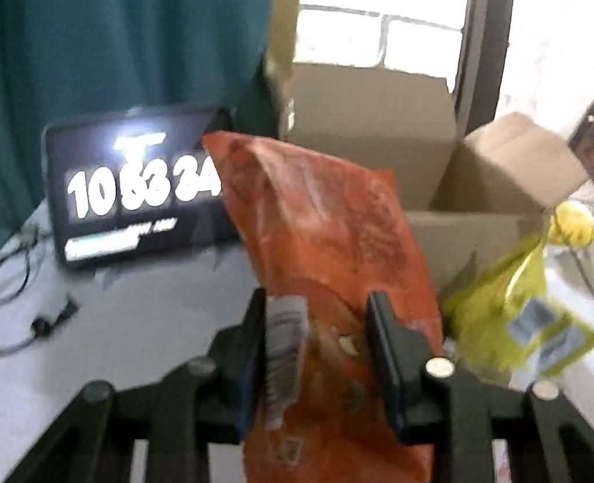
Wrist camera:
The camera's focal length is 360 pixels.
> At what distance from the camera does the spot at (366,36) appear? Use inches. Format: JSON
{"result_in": 68.1}
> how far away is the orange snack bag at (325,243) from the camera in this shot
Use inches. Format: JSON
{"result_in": 4.6}
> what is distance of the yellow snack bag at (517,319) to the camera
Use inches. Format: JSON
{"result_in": 8.4}
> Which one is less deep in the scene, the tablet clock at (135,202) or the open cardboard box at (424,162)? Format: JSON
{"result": "tablet clock"}
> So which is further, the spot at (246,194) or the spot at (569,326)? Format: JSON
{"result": "spot at (569,326)"}
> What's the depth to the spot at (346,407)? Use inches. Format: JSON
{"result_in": 3.7}
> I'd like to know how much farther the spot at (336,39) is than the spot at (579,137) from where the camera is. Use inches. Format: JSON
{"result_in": 59.3}
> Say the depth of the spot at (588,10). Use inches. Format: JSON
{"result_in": 52.0}
